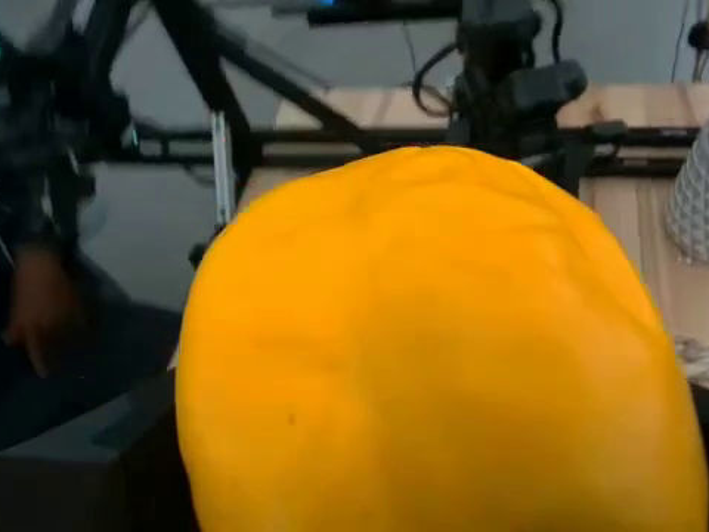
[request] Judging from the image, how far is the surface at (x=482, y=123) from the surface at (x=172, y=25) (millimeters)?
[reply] about 371 mm
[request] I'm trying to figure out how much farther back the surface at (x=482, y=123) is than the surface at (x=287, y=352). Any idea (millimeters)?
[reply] about 395 mm
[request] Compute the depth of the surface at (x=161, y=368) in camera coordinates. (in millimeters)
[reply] about 610 mm
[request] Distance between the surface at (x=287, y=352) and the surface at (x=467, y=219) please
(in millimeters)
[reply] about 31 mm
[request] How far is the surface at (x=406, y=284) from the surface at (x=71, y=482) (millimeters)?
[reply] about 44 mm
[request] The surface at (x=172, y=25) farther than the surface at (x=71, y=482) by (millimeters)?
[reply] about 502 mm
